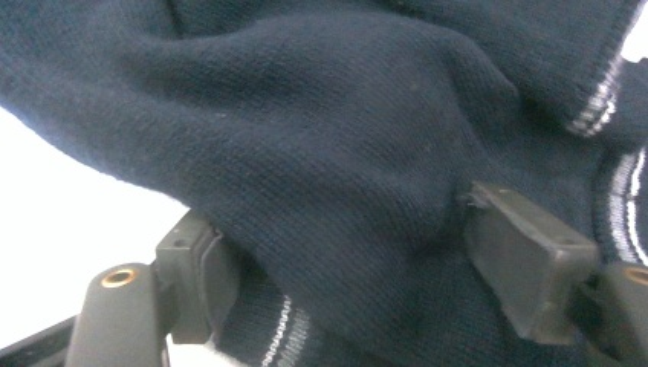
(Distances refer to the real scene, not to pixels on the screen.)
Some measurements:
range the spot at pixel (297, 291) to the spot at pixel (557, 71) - 107 millimeters.
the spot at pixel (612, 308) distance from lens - 61 millimeters.
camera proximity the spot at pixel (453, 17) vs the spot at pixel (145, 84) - The spot at pixel (145, 84).
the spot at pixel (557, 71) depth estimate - 107 millimeters.
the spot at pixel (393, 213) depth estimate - 90 millimeters.
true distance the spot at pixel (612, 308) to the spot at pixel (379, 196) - 51 millimeters.
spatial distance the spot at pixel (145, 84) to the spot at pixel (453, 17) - 108 millimeters.
